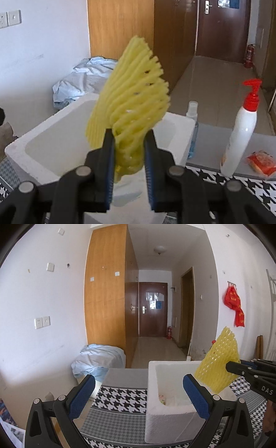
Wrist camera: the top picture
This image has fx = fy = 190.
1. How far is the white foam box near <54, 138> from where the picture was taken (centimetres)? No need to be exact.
23 cm
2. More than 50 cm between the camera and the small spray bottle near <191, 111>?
Nope
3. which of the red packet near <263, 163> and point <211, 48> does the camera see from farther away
Point <211, 48>
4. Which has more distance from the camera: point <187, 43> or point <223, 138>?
Point <187, 43>
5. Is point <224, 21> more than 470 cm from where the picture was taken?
Nope
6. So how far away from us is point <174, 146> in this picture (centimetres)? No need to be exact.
20 cm
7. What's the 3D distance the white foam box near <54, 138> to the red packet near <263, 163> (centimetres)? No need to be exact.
38 cm
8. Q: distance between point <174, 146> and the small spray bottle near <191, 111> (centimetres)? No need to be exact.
15 cm
